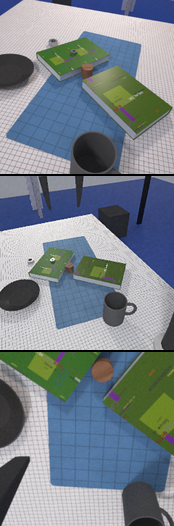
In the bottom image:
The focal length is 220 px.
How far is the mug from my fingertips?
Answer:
35.6 cm
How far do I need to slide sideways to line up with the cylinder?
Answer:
left 0.2 cm
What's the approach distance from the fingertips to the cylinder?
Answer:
26.5 cm
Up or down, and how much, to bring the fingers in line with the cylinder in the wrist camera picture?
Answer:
up 0.6 cm
